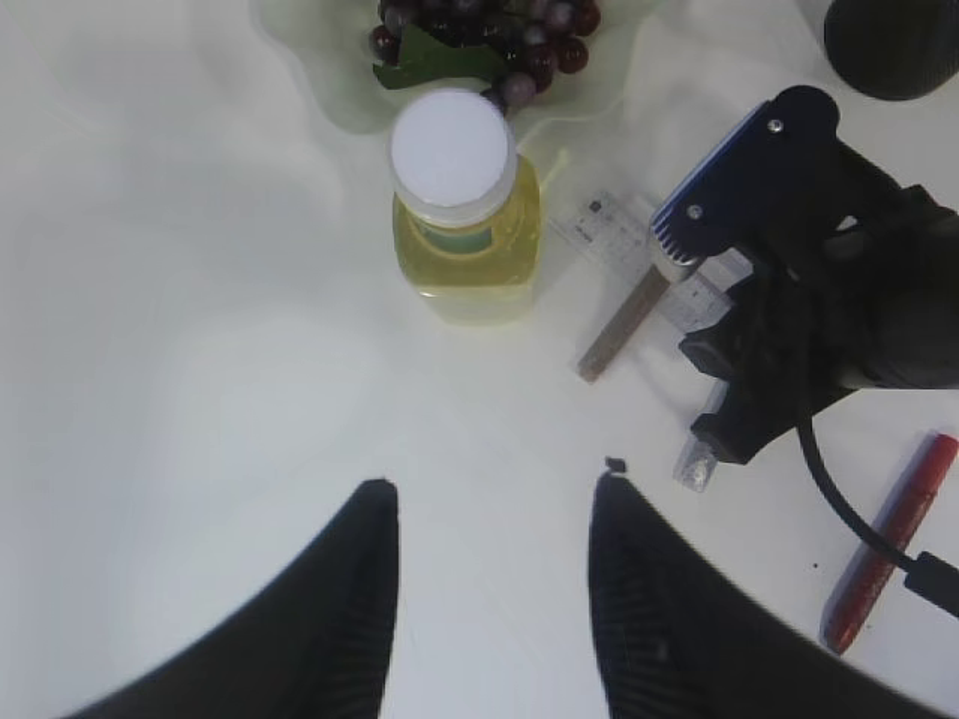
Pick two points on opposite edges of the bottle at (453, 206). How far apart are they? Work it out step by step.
Physical size ≈ 5.9 cm
Endpoints: (394, 211), (540, 201)
Size in the image = √((540 - 394)² + (211 - 201)²) = 146 px
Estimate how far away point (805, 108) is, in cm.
25.9
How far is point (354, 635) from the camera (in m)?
0.088
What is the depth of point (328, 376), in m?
0.425
